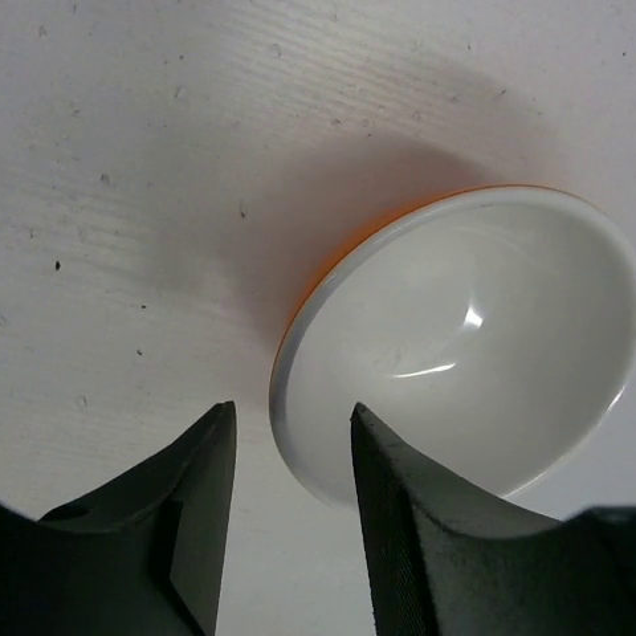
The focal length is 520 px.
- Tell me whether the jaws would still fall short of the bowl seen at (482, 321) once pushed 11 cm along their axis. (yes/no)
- no
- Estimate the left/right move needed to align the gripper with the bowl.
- right: 7.3 cm
